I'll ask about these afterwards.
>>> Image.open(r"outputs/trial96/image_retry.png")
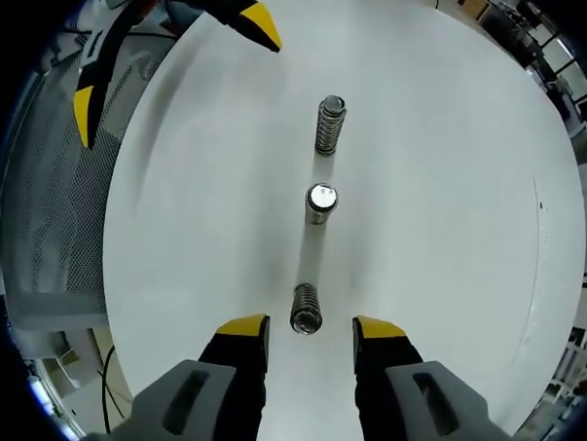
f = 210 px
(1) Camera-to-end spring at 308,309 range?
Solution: The z-distance from the camera to the end spring at 308,309 is 95 mm.
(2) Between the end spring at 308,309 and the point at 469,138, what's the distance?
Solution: Going straight from the end spring at 308,309 to the point at 469,138 covers 232 mm.
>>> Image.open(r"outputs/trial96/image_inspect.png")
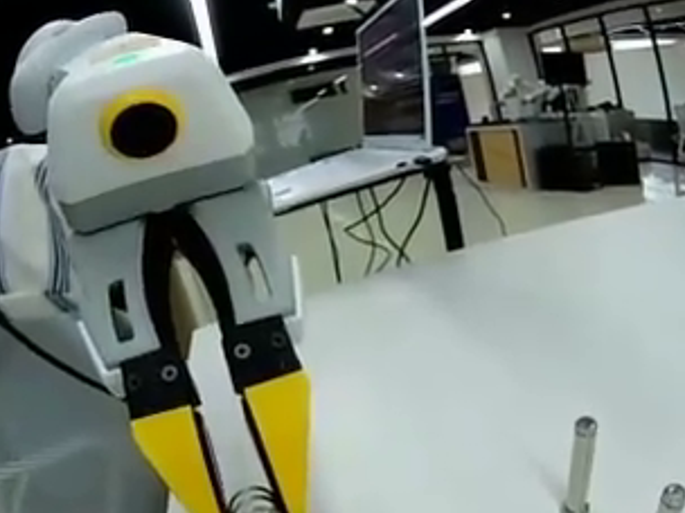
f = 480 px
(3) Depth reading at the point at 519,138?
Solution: From where the picture was taken, the point at 519,138 is about 4654 mm away.
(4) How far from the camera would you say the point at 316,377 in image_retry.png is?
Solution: The depth of the point at 316,377 in image_retry.png is 134 mm.
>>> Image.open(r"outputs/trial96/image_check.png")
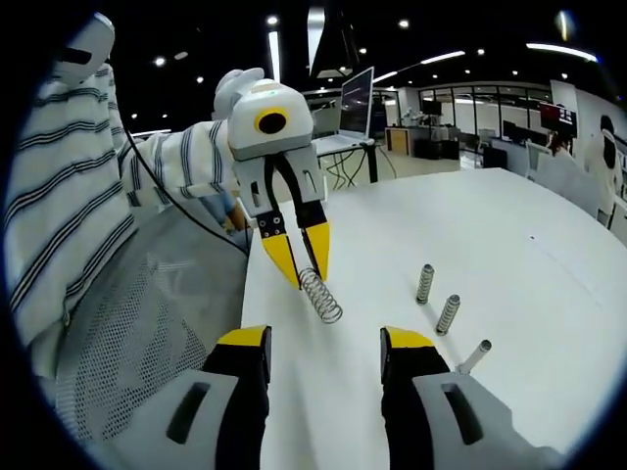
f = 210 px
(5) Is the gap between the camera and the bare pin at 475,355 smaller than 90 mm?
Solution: No.
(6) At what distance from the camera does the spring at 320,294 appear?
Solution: The camera sees the spring at 320,294 at a depth of 147 mm.
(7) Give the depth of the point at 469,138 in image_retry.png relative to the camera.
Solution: In camera coordinates, the point at 469,138 in image_retry.png has a depth of 149 mm.
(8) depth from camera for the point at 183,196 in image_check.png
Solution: The point at 183,196 in image_check.png sits 259 mm from the camera.
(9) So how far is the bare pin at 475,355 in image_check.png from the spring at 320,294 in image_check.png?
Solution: Between the bare pin at 475,355 in image_check.png and the spring at 320,294 in image_check.png, the distance is 151 mm.
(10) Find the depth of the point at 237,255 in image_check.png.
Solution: From where the picture was taken, the point at 237,255 in image_check.png is about 378 mm away.
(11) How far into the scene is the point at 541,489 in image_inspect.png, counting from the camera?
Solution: Judging by eye, the point at 541,489 in image_inspect.png is 229 mm from the camera.
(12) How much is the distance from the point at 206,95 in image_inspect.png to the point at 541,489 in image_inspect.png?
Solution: The point at 206,95 in image_inspect.png and the point at 541,489 in image_inspect.png are 251 mm apart.
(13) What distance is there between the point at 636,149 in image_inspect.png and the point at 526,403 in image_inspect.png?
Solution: The point at 526,403 in image_inspect.png lies at a distance from the point at 636,149 in image_inspect.png of about 5288 mm.
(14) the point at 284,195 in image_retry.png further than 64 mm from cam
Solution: Yes.
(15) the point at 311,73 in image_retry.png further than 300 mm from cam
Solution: No.
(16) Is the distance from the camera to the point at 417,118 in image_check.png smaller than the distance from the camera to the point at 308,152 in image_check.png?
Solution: No.
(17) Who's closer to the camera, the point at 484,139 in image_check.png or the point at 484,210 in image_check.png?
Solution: Of the point at 484,210 in image_check.png and the point at 484,139 in image_check.png, the one nearer the lens is the point at 484,210 in image_check.png.
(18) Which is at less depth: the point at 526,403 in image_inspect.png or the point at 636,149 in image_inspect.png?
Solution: Looking at the point at 526,403 in image_inspect.png and the point at 636,149 in image_inspect.png, the camera sits closer to the point at 526,403 in image_inspect.png.
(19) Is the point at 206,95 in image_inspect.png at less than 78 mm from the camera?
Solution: No.
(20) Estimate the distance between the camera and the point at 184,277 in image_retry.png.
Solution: From where the picture was taken, the point at 184,277 in image_retry.png is about 149 mm away.
